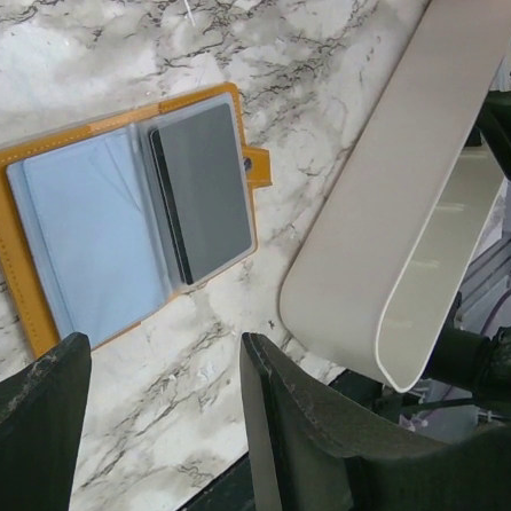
Q1. What's the sideways correction so the jaws line up with the card holder seen at (80, 220)? Measure in mm. A rough figure will do. Answer in JSON. Count left as positive.
A1. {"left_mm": 42}

Q2. How far in front of the tool tip does the card holder seen at (80, 220) sit along the tool axis, ignoring sideways offset? Measure in mm. A rough figure will do. Answer in JSON.
A2. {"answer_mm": 82}

